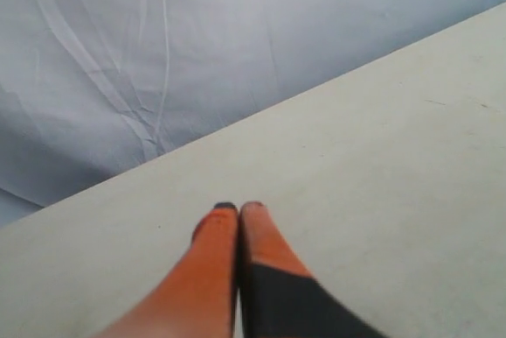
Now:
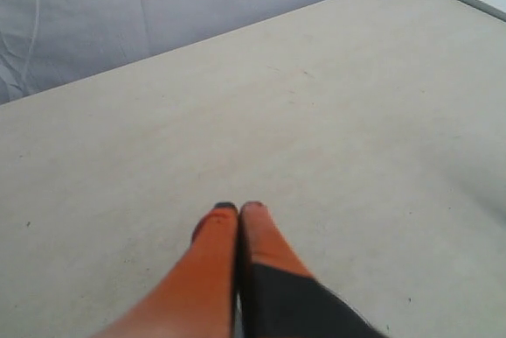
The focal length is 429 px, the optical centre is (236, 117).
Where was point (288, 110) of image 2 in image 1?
[470, 159]
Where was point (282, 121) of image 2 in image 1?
[465, 175]
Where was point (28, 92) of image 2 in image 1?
[161, 145]
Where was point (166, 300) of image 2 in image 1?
on the gripper
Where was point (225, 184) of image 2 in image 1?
[401, 268]
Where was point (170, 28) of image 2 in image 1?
[302, 65]
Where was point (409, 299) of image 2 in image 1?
out of view
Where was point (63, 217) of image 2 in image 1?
hidden
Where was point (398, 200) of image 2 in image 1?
out of view
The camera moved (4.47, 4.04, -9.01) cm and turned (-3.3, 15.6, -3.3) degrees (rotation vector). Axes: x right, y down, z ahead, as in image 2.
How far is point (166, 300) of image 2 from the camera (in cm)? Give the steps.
In image 1: it moves with the camera, so can't triangulate
Depth: about 7.1 cm
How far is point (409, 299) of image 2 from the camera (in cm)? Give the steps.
In image 1: out of view, so can't triangulate
Depth: about 43.1 cm
